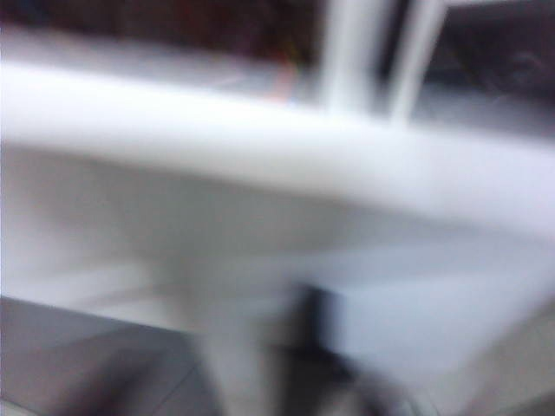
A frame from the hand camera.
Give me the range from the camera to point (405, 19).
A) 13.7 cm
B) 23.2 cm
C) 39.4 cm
B) 23.2 cm
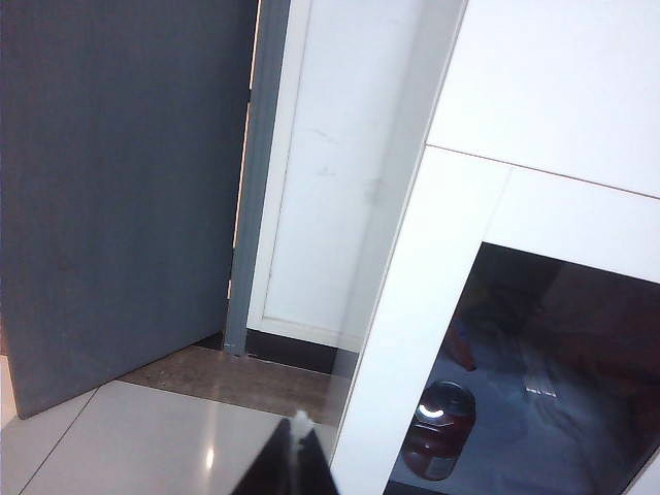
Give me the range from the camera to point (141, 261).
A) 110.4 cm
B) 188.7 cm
A) 110.4 cm
